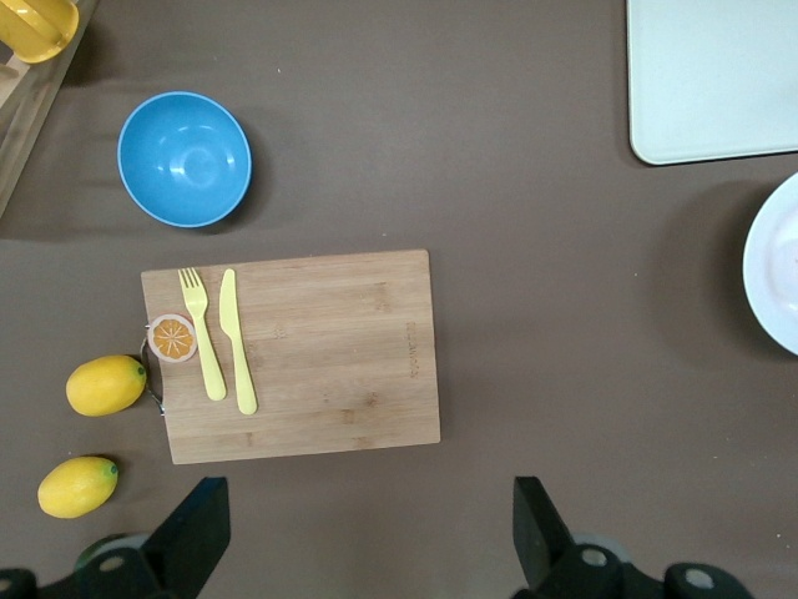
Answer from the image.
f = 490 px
* **width across the cutting board at (339,333):** 12.8 in
* **the blue bowl at (183,156) width:** 5.4 in
* **breadth of the orange at (170,336):** 2.1 in
* **d(the plate at (771,243), the blue bowl at (183,156)):** 26.8 in
